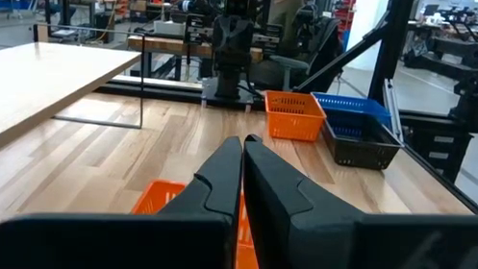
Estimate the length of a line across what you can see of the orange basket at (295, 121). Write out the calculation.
True size ≈ 11.0 cm
Opposite edges: (268, 113), (324, 119)
Apparent size = √((324 - 268)² + (119 - 113)²) = 56 px
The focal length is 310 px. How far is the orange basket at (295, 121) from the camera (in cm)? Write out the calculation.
Depth = focal length · true size / apparent size = 310 · 11.0 / 56 = 60.9 cm
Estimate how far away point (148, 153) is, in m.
0.521
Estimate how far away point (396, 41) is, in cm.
70.6
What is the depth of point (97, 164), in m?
0.471
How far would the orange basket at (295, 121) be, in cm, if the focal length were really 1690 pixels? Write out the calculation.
Depth = focal length · true size / apparent size = 1690 · 11.0 / 56 = 332.0 cm
